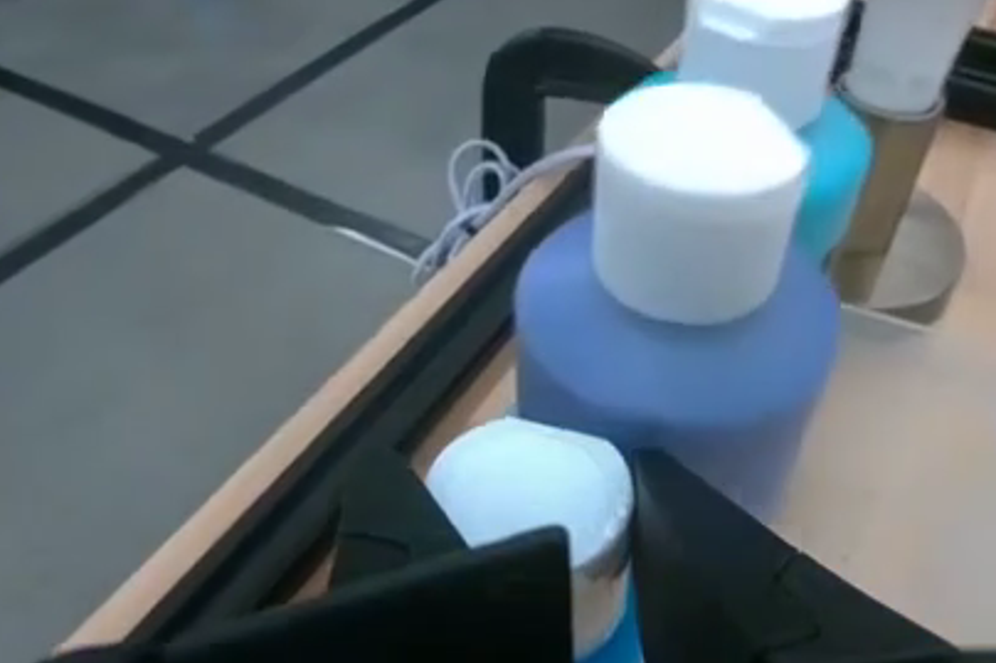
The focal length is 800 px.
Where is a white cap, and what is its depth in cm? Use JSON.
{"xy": [698, 181], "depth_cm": 9.5}
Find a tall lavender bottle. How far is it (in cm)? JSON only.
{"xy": [676, 309], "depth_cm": 10.7}
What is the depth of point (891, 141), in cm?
27.3
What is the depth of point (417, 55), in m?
2.157
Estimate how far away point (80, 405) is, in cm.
132.6
